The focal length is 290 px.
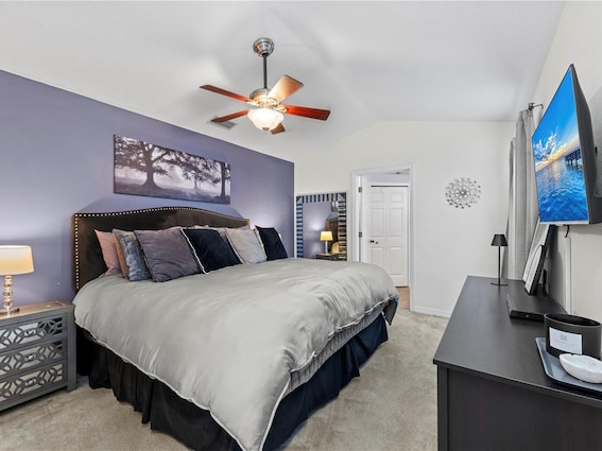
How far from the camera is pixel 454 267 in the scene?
3.91 meters

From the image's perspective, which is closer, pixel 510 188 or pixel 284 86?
pixel 284 86

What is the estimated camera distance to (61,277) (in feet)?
8.23

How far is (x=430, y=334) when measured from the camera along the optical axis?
330 centimetres

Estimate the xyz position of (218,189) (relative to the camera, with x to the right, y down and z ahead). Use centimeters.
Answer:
(-114, -49, 402)

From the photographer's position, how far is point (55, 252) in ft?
8.14

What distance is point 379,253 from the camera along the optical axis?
5652 mm

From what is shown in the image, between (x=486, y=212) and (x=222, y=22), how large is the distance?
3543 millimetres

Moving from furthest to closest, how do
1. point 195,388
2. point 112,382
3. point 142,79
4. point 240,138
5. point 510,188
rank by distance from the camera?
1. point 240,138
2. point 510,188
3. point 142,79
4. point 112,382
5. point 195,388

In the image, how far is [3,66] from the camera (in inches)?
87.1

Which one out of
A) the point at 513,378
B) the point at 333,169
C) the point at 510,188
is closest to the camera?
the point at 513,378

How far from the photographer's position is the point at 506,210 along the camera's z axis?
3597mm

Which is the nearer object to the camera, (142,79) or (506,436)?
(506,436)

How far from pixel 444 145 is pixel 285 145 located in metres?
2.34

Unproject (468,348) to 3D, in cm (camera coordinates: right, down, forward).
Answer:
(64, 47, 114)

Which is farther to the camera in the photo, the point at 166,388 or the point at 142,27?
the point at 142,27

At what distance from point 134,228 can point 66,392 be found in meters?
1.45

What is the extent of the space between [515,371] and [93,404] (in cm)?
248

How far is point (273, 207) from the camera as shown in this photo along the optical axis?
503cm

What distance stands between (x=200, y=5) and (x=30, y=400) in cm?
301

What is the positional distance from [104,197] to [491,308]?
330 cm

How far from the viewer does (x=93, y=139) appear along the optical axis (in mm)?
2766

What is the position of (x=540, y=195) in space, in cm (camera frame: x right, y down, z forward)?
(132, -16, 163)
